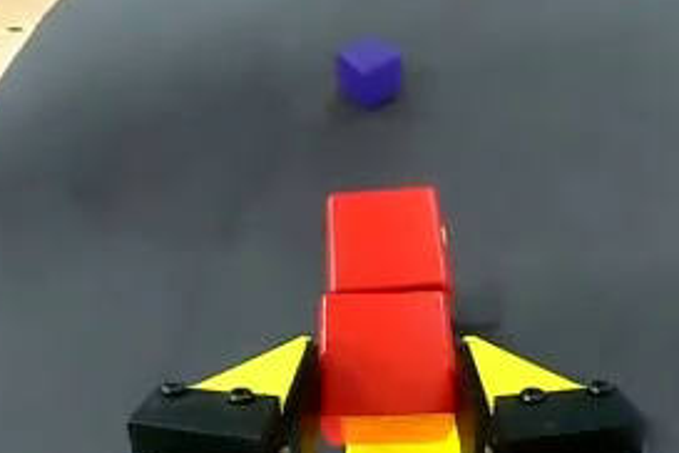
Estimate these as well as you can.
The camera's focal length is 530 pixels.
> Relative to the camera, is the red cube located at [381, 235] closer or farther than the purple cube located at [366, 65]?
closer
> Quick one: the purple cube located at [366, 65] wider than 0.03 m? Write 1 for yes and 0 for no.
1
> Tell me whether the purple cube located at [366, 65] needs to go down or up in the image to reach the red cube located at [381, 235].
down
